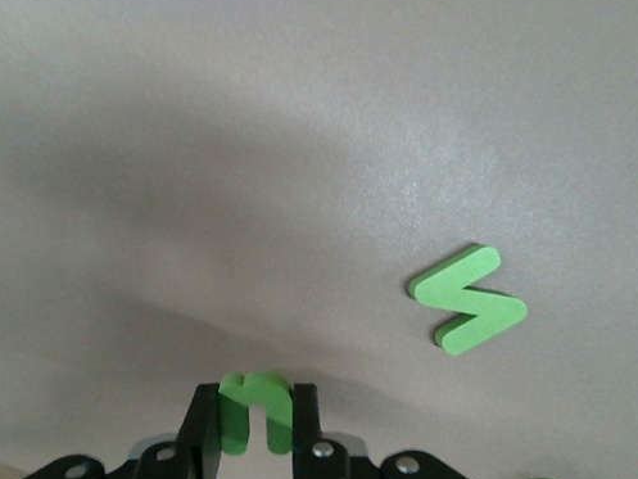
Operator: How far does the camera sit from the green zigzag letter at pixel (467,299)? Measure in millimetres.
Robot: 172mm
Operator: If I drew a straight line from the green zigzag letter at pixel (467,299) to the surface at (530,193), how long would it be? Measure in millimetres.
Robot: 43mm
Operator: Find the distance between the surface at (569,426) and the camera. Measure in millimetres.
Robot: 188mm
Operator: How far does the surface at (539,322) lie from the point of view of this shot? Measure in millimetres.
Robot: 182mm
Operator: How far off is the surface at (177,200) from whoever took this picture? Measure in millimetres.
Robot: 167mm
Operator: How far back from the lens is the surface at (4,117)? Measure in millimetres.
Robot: 159mm
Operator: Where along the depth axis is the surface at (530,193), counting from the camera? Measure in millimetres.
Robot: 175mm
